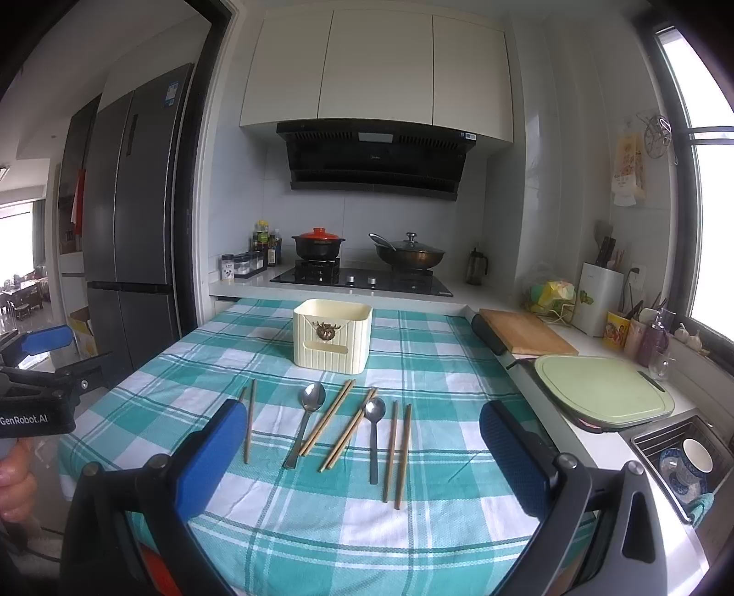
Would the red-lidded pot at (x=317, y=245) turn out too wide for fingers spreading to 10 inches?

no

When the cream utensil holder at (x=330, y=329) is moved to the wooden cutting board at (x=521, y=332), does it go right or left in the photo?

right

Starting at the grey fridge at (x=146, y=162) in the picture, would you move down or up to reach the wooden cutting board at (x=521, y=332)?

down

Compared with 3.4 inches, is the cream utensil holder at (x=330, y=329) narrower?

no

